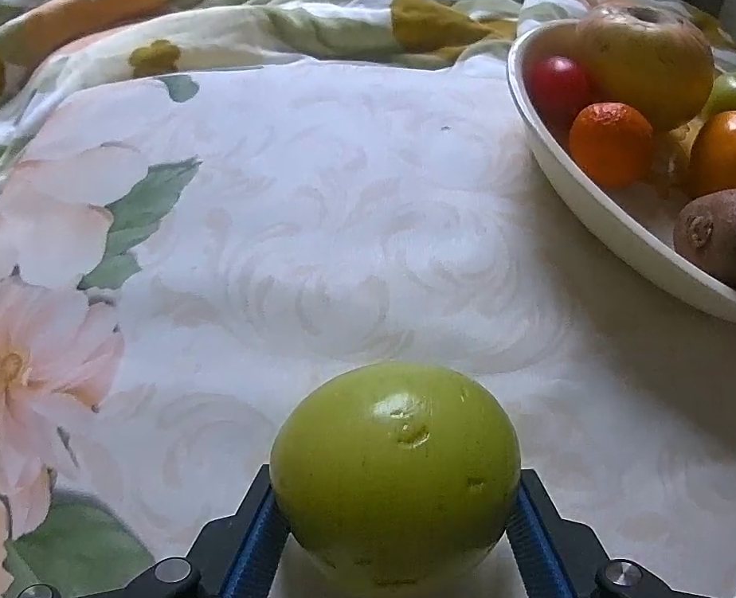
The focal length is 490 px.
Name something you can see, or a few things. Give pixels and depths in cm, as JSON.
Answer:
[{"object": "smooth green apple", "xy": [394, 474], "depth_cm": 8.2}]

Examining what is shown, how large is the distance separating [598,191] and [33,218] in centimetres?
22.4

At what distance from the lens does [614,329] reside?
0.157 m

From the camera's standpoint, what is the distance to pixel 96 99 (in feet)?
0.735

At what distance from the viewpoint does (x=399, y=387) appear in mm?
94

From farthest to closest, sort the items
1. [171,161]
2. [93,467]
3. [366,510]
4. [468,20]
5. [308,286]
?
[468,20] > [171,161] > [308,286] > [93,467] > [366,510]

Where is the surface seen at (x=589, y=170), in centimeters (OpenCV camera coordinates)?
(8.6, -5.3, 17.6)

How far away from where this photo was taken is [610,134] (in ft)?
0.541

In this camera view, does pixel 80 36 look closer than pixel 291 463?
No

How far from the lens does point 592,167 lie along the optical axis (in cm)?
17.5

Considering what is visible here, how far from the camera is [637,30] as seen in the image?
0.167 m

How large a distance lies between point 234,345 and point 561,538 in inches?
4.35

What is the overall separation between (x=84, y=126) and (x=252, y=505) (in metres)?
0.216

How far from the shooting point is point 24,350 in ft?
0.479

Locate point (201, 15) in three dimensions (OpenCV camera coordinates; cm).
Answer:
(-21.9, -37.2, 53.5)

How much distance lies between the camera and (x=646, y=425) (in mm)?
138

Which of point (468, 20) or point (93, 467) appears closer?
point (93, 467)

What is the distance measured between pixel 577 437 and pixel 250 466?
0.098 m
